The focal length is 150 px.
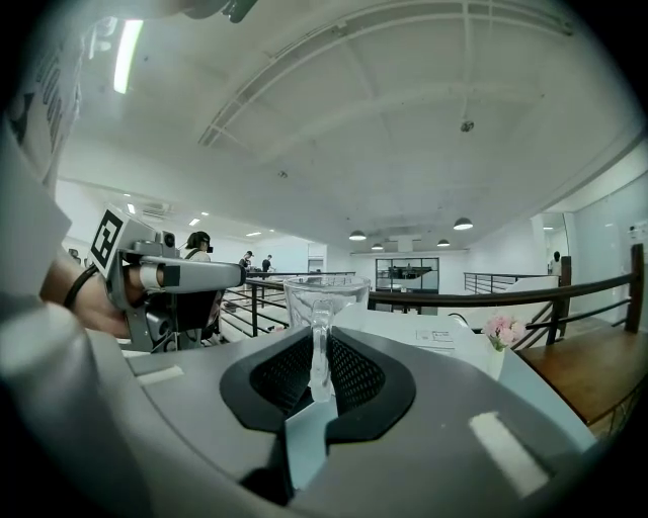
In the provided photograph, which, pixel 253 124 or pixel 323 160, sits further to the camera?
pixel 323 160

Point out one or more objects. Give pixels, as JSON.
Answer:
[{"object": "cup", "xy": [325, 294]}]

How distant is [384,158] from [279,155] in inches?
91.34

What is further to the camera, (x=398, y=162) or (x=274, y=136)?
(x=398, y=162)

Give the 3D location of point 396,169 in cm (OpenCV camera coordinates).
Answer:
(174.9, -209.9, 329.1)

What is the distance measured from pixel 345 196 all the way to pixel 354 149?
6.299 ft

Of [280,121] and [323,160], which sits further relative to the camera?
[323,160]

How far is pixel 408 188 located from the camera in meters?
3.970

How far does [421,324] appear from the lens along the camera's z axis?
426 mm

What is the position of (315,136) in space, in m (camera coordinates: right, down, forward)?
(-0.190, -2.240, 2.462)

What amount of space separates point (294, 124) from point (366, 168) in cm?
195.8

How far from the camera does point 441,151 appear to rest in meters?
2.384

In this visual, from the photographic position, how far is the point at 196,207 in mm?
2413

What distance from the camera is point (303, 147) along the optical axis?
278.5 cm

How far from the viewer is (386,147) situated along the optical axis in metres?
2.650

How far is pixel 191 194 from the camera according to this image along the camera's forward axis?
2.260m

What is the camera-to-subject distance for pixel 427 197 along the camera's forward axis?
4.205 m

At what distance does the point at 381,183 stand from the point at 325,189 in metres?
1.622
